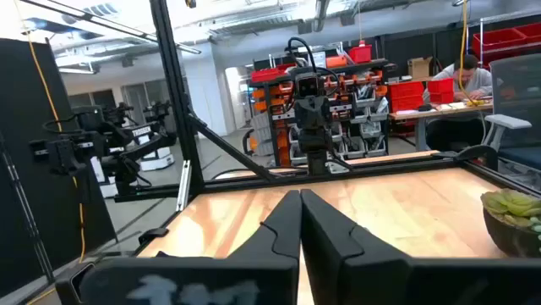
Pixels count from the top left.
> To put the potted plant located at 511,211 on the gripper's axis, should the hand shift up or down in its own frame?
Down
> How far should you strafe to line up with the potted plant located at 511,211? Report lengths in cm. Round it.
29 cm to the right
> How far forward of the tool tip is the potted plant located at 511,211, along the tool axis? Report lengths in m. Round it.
Around 0.20 m
